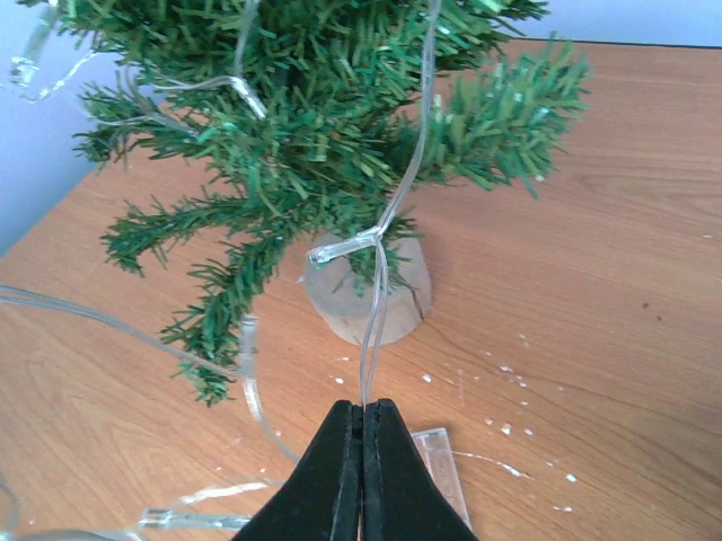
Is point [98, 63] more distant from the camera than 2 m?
nope

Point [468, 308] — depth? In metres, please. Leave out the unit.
0.348

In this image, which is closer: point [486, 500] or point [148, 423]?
point [486, 500]

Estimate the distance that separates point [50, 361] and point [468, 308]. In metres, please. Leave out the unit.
0.415

